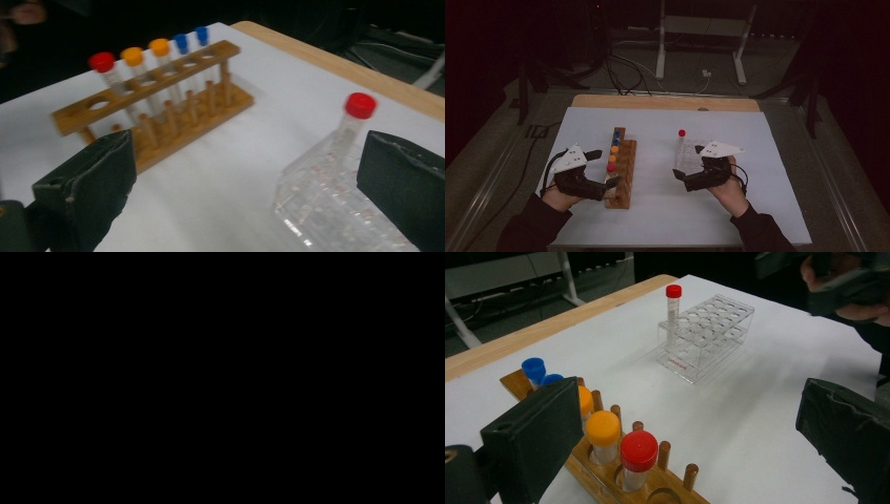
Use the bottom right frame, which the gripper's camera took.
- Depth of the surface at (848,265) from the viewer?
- About 0.229 metres.
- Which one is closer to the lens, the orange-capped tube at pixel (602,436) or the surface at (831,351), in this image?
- The orange-capped tube at pixel (602,436).
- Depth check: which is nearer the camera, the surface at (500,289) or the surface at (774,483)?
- The surface at (774,483).
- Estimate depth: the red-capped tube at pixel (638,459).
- About 0.119 metres.
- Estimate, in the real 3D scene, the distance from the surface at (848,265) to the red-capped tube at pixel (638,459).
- About 0.275 metres.
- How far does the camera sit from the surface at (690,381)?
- About 0.352 metres.
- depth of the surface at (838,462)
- About 0.066 metres.
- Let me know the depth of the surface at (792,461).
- About 0.265 metres.
